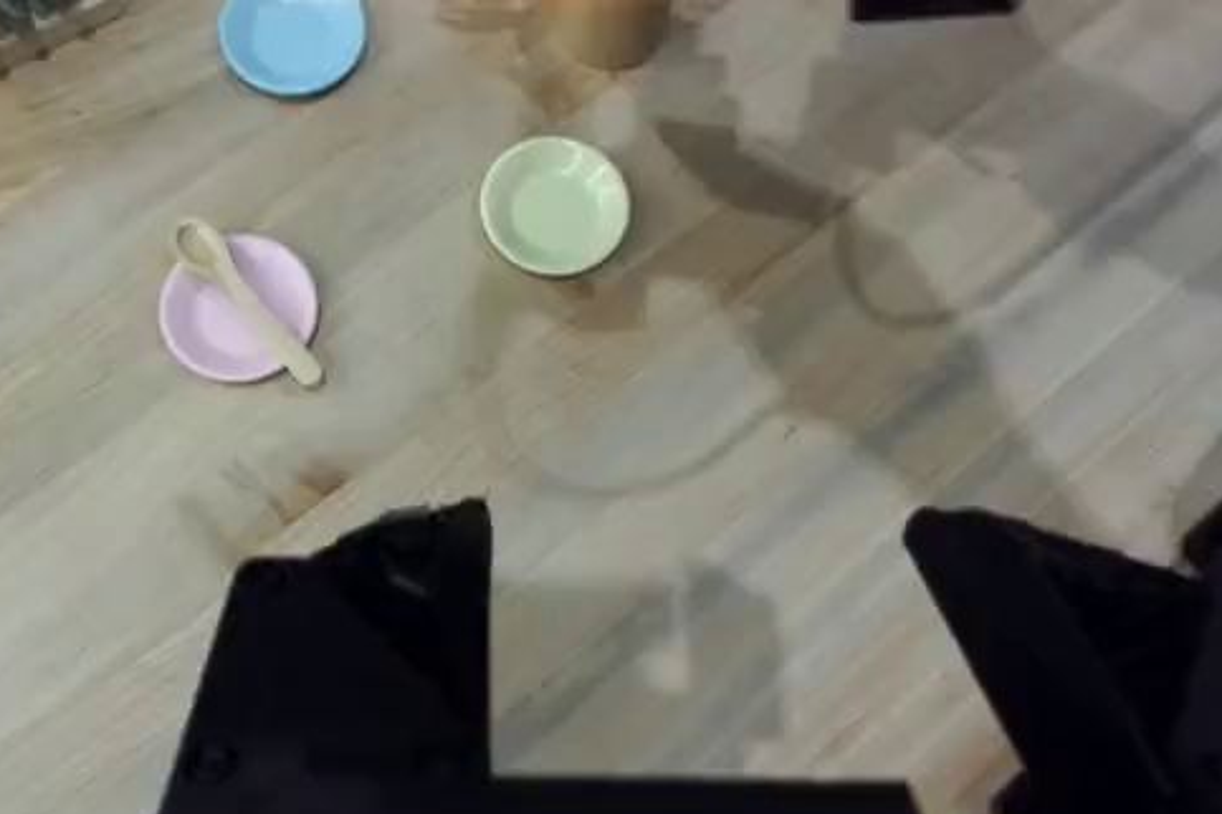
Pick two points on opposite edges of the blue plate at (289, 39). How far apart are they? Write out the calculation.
Actual size ≈ 7.8 cm
Edges: (221, 48), (365, 48)
Apparent size = 365 − 221 = 144 px
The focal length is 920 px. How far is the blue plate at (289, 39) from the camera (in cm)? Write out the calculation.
Distance = focal length × actual size ÷ apparent size = 920 × 7.8 ÷ 144 = 49.8 cm
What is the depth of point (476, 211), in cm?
49.6
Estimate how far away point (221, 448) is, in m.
0.46
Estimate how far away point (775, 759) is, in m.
0.45
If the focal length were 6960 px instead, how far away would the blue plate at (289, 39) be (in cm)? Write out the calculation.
Distance = focal length × actual size ÷ apparent size = 6960 × 7.8 ÷ 144 = 377.0 cm
